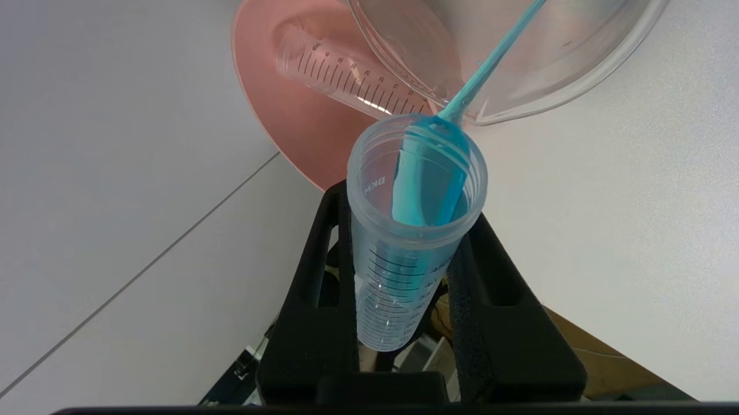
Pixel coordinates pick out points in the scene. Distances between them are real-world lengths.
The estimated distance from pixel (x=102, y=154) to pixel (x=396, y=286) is two hundred fifty-three millimetres.
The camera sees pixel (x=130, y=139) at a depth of two hundred seventy-two millimetres.
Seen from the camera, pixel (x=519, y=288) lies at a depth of eighty-three millimetres.
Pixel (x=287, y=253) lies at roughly six hundred thirty-three millimetres from the camera.
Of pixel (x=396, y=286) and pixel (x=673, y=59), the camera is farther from pixel (x=673, y=59).
